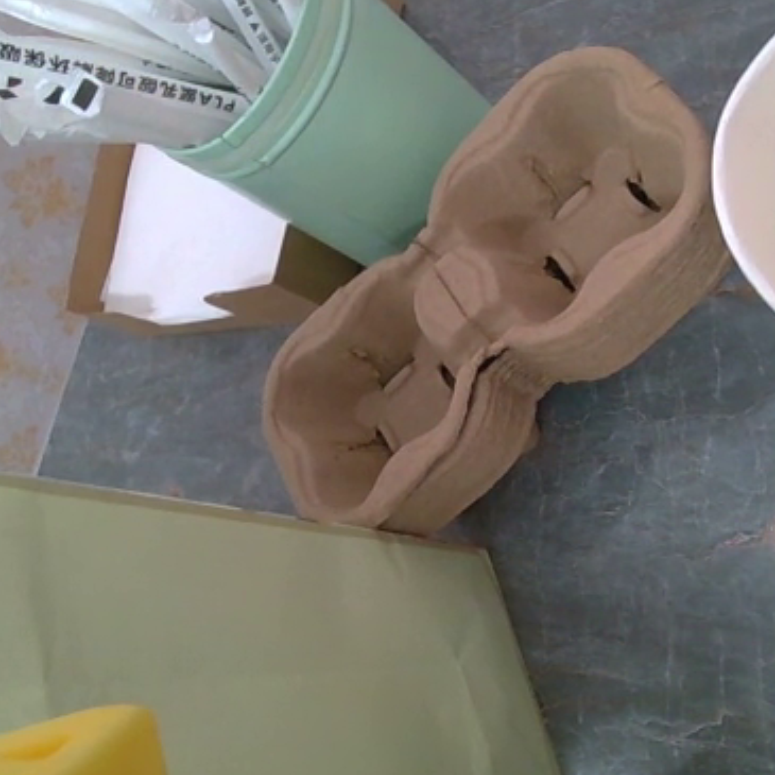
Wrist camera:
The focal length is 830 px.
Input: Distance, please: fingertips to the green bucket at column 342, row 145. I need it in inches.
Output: Straight-line range from the fingertips to the green bucket at column 342, row 145: 11.2 inches.
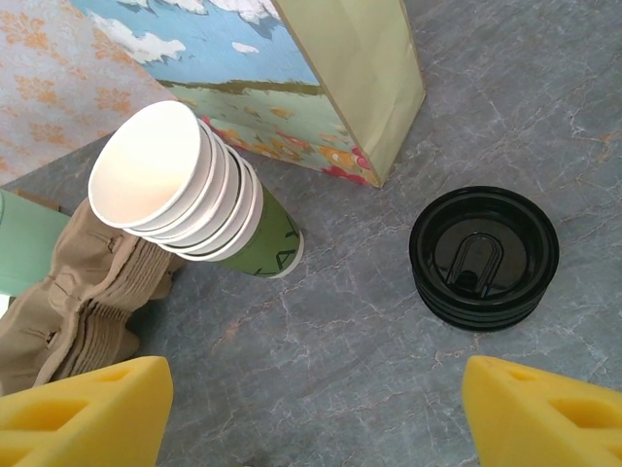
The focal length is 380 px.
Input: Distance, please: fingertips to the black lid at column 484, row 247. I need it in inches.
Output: Straight-line range from the fingertips to the black lid at column 484, row 247: 8.0 inches.
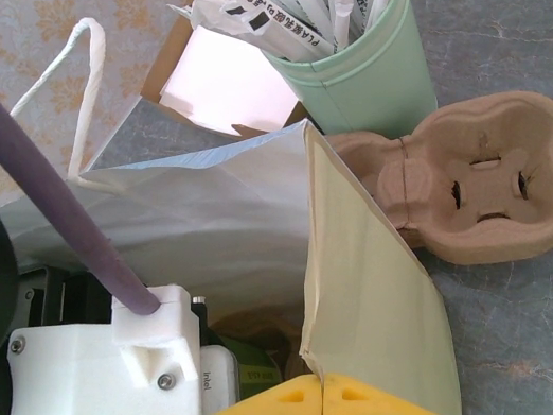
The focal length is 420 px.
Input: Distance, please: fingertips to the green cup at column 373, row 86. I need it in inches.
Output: Straight-line range from the fingertips to the green cup at column 373, row 86: 9.2 inches.
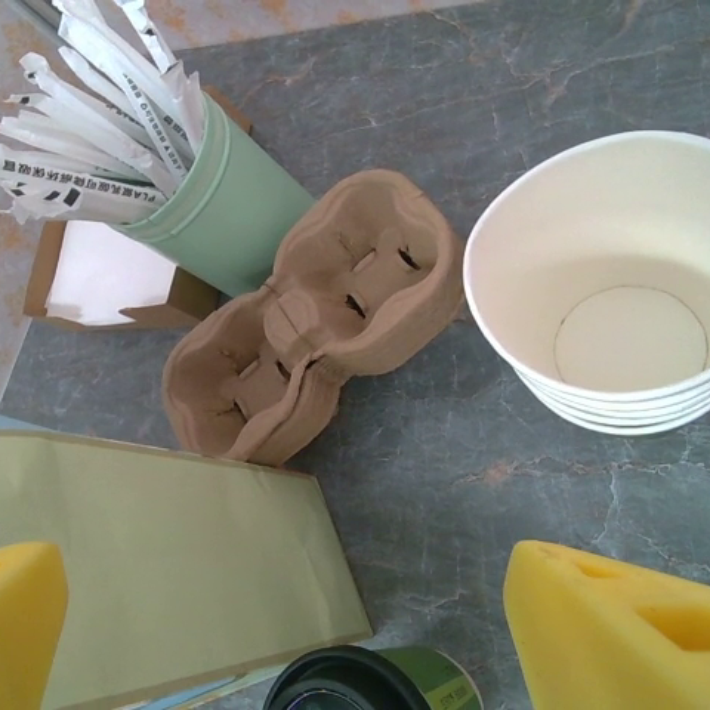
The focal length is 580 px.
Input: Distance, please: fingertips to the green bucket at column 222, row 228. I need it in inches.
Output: Straight-line range from the fingertips to the green bucket at column 222, row 228: 11.9 inches.
